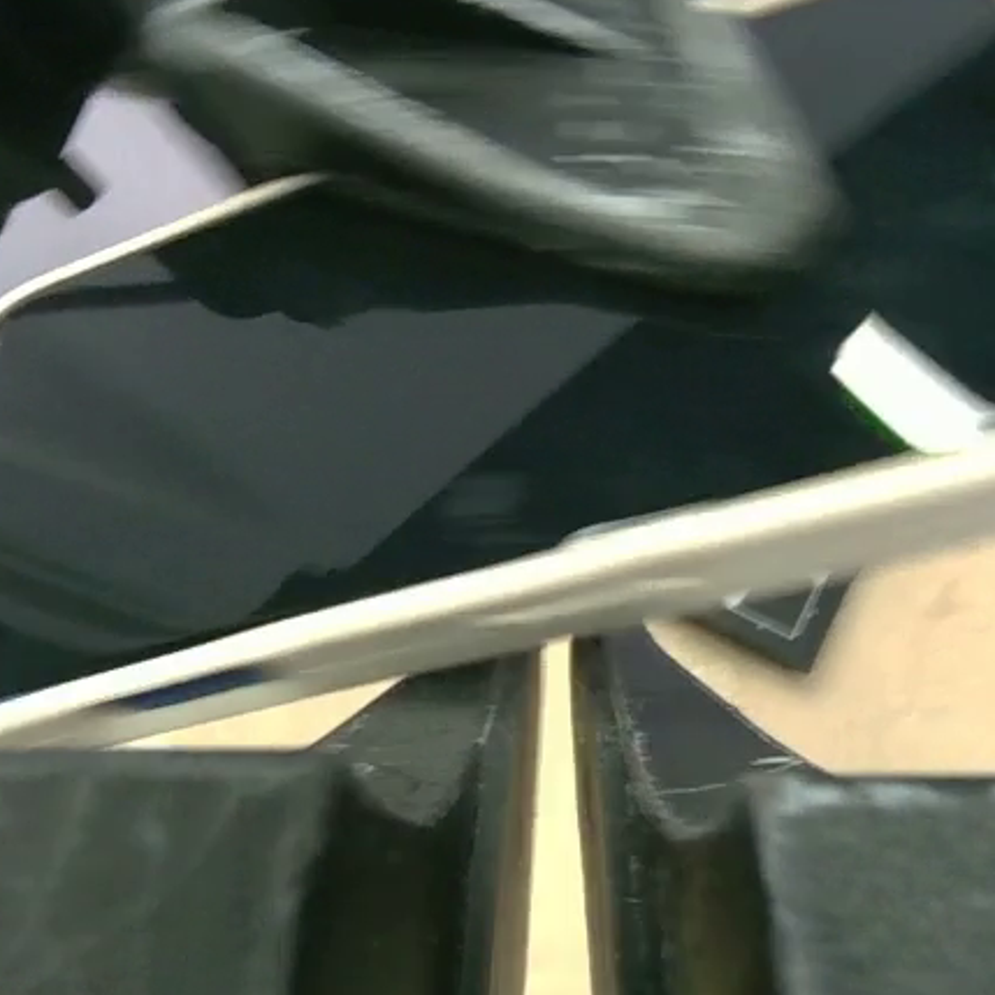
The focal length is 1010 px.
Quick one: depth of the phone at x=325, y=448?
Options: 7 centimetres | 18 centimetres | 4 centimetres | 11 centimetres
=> 11 centimetres
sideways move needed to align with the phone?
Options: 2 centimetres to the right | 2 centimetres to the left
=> 2 centimetres to the left
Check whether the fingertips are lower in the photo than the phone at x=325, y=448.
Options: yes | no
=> yes
